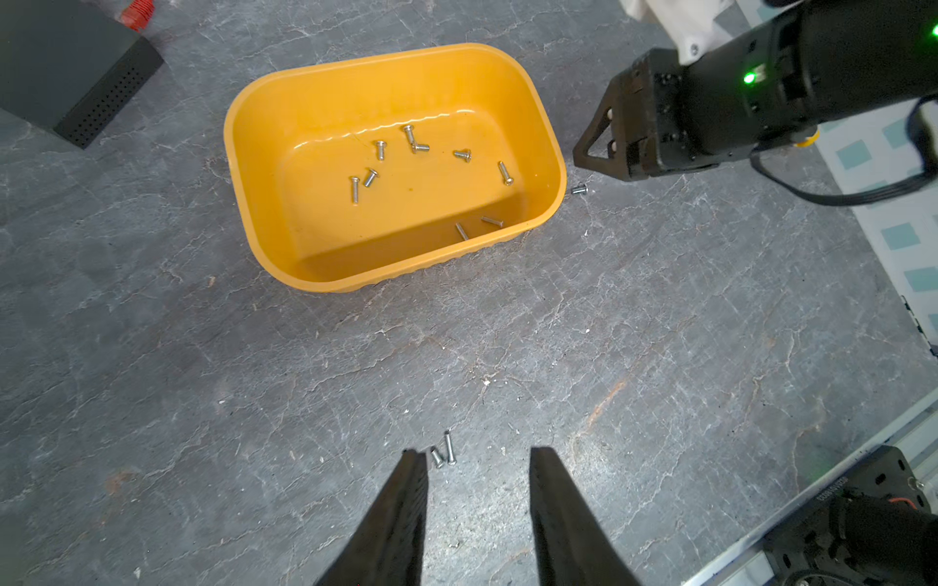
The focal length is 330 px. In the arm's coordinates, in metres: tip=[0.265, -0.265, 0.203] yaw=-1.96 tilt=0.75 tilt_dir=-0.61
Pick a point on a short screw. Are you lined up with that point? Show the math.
Short screw: at (451, 456)
Going straight down, the gripper lands at: (428, 409)
Offset right in the picture ≈ 0.019 m
Offset up in the picture ≈ -0.034 m
Picture right, in the arm's axes = (cos(yaw), sin(yaw)) = (cos(-1.96), sin(-1.96)) = (-0.379, -0.925)
Picture up, in the arm's axes = (-sin(yaw), cos(yaw)) = (0.925, -0.379)
Move = offset right * picture right + offset up * picture up = 0.019 * (-0.379, -0.925) + (-0.034) * (0.925, -0.379) = (-0.039, -0.005) m
New position = tip + move = (0.265, -0.265) + (-0.039, -0.005) = (0.226, -0.270) m
Length of the move = sqrt((-0.039)^2 + (-0.005)^2) = 0.039 m
Lined up (within 0.02 m)? 0.039 >= 0.02, so no
